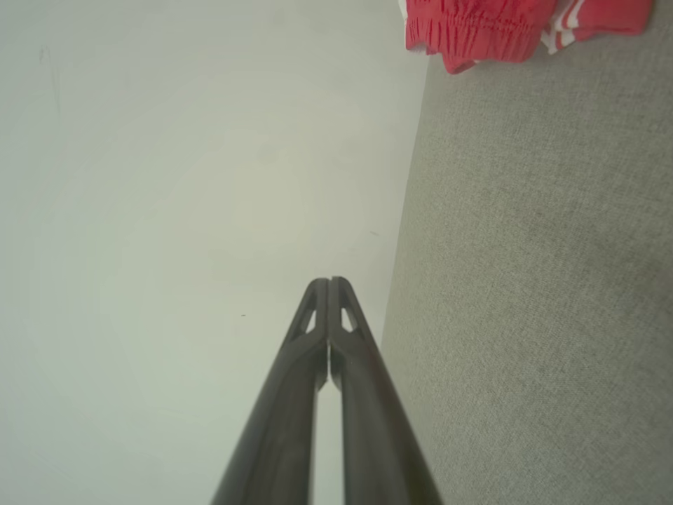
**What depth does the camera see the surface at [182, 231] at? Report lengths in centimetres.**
59.5

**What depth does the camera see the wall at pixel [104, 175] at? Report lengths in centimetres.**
55.5

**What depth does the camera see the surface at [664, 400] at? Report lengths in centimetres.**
12.0

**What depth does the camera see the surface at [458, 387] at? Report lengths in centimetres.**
26.9

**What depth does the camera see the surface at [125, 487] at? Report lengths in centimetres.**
71.5

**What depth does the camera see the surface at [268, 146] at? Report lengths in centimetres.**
56.6

